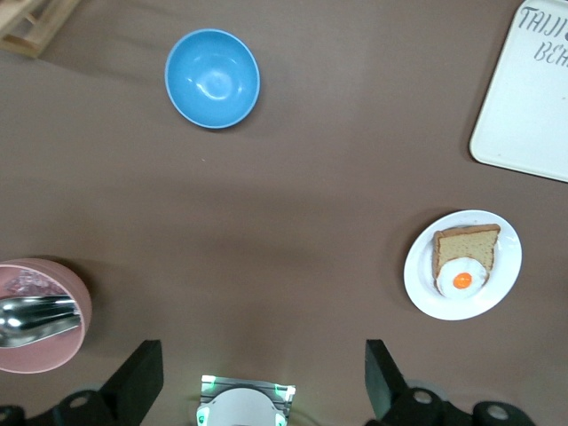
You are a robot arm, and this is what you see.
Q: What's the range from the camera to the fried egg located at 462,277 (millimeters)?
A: About 640 millimeters from the camera.
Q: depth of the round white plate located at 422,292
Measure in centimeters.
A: Depth: 66 centimeters.
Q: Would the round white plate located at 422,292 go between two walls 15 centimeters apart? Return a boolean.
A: false
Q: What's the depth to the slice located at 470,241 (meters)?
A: Looks like 0.59 meters.
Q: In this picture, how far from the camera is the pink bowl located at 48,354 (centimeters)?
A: Somewhere near 59 centimeters.
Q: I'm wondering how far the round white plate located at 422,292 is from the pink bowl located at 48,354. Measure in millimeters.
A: The distance is about 687 millimeters.
